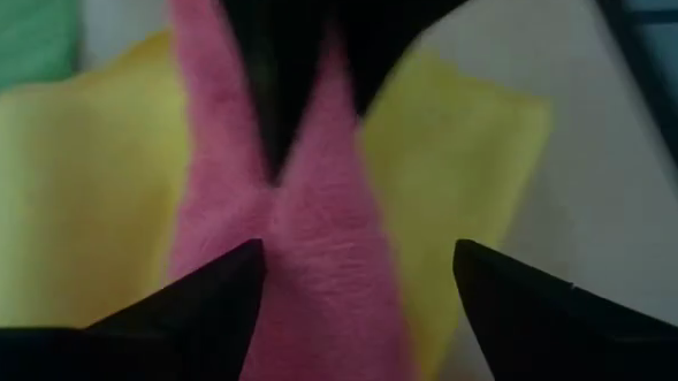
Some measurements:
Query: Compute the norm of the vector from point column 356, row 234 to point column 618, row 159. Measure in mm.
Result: about 143 millimetres
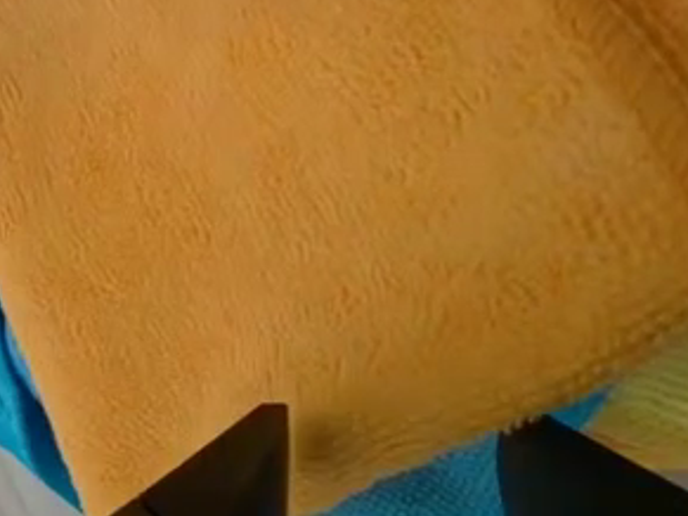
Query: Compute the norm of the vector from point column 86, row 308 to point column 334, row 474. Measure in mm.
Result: about 65 millimetres
